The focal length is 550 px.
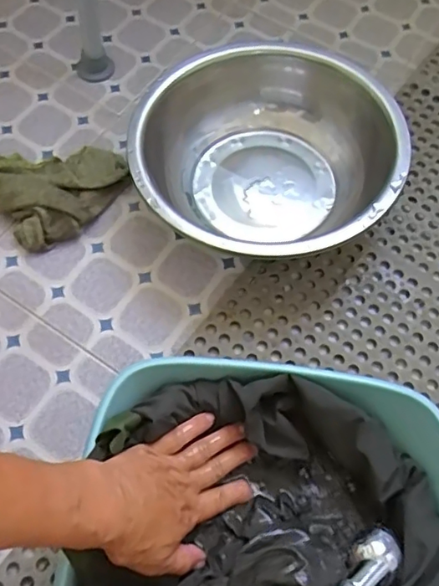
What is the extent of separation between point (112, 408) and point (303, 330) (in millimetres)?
254

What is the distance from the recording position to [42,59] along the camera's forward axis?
33.31 inches

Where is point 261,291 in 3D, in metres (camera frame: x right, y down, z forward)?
(0.051, -0.002, 0.672)

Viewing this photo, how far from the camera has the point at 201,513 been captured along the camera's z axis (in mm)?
484

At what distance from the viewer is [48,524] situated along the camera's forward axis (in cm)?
35.0

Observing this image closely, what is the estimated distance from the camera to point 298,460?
517 mm

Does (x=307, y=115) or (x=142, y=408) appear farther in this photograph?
(x=307, y=115)

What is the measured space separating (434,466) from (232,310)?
28.0cm

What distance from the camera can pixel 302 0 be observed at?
948 mm

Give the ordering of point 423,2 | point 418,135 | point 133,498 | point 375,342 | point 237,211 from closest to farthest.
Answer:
point 133,498, point 375,342, point 237,211, point 418,135, point 423,2

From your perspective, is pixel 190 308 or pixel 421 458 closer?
pixel 421 458

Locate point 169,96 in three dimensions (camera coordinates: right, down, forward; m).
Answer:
(-0.067, -0.262, 0.728)

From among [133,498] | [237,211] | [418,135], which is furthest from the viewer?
[418,135]

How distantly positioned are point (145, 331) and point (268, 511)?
0.832 ft

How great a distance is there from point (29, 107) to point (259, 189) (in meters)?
0.359

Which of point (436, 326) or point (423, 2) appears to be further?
point (423, 2)

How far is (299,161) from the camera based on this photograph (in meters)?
0.768

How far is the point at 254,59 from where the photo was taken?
734mm

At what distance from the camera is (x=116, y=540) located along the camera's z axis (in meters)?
0.406

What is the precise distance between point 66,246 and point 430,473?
48.7 centimetres

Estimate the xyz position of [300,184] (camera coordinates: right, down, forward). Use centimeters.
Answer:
(11.0, -14.7, 74.4)

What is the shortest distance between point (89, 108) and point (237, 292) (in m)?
0.372

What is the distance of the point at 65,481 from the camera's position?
1.237 feet
